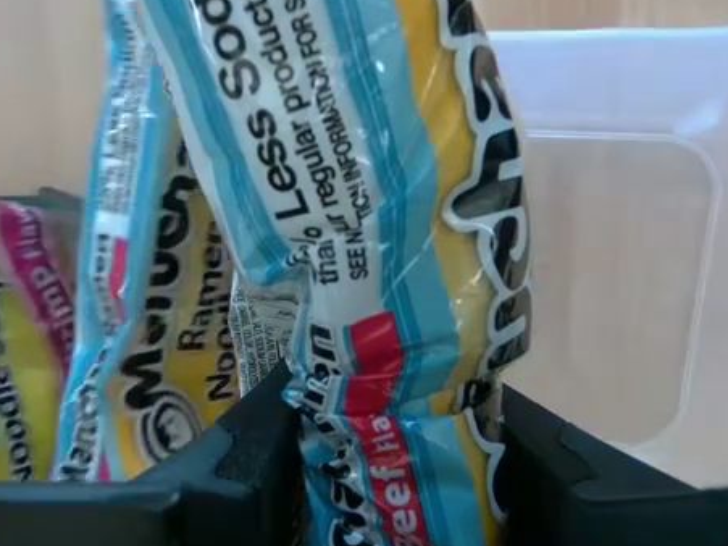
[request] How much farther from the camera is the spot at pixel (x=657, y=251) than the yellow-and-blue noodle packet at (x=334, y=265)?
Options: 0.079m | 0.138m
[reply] 0.138m
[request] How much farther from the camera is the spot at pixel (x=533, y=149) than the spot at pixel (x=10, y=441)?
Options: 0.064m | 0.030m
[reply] 0.064m
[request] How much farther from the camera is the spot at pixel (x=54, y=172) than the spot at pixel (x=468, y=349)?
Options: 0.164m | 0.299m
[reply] 0.164m
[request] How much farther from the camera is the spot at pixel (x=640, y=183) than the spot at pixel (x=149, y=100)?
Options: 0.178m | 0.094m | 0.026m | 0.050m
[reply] 0.094m
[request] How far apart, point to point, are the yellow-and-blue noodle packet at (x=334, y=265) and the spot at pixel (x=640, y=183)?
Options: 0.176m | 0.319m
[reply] 0.176m
